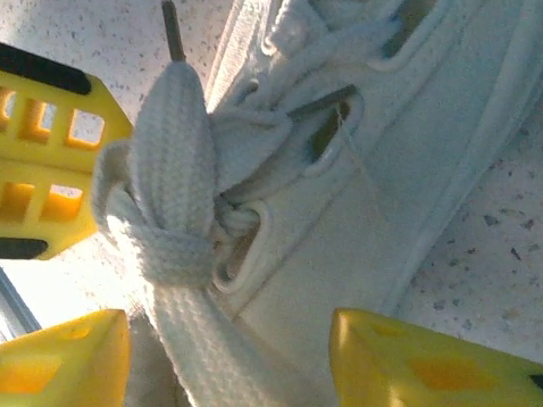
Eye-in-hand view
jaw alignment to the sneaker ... Right by 0.040 m and up by 0.056 m
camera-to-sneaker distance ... 0.103 m
